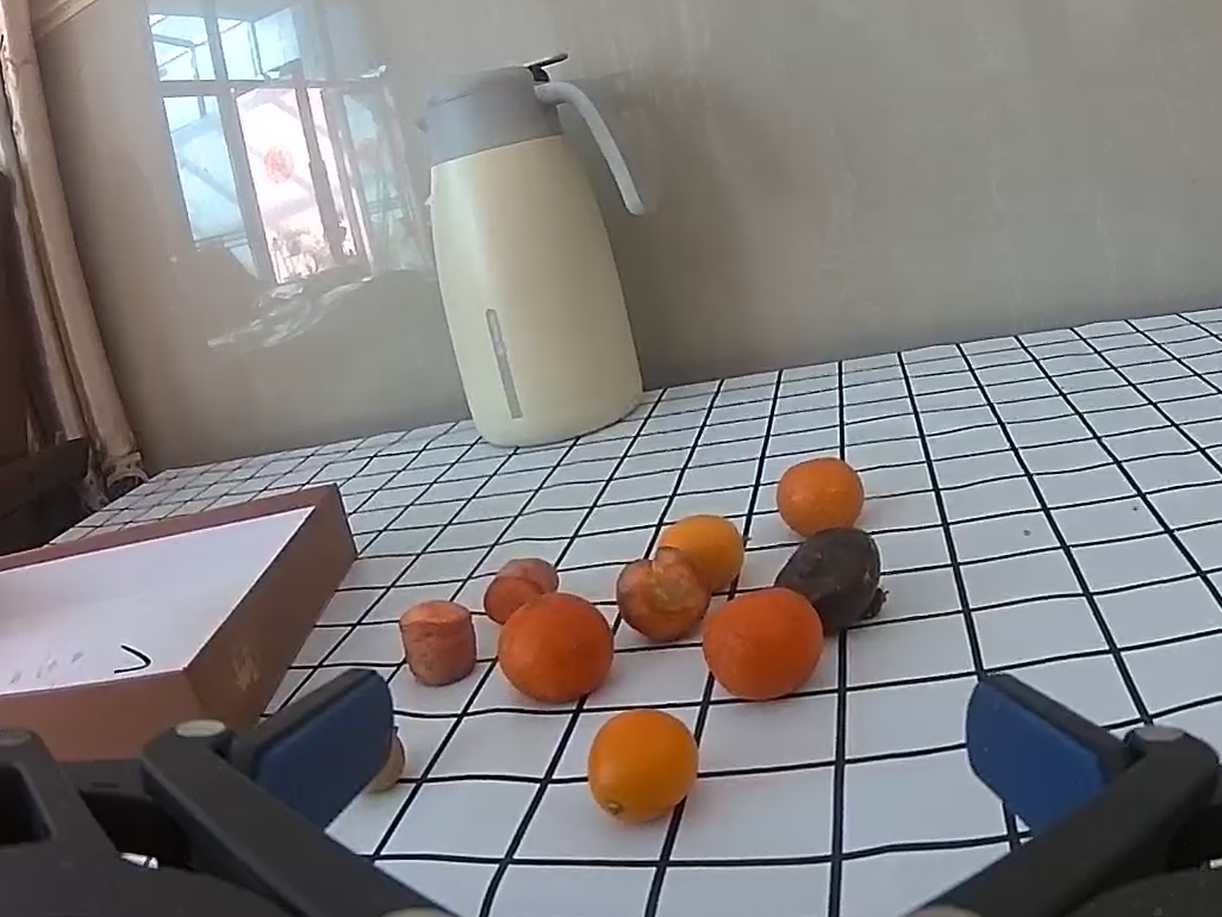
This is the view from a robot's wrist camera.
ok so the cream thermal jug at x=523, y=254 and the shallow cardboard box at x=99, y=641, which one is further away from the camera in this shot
The cream thermal jug is more distant.

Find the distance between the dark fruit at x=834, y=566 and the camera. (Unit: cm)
I'd estimate 31.8 centimeters.

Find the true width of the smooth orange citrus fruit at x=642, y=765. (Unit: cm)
roughly 3.1 centimeters

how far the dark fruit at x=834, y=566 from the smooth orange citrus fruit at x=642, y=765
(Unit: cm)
I'd say 11.3 centimeters.

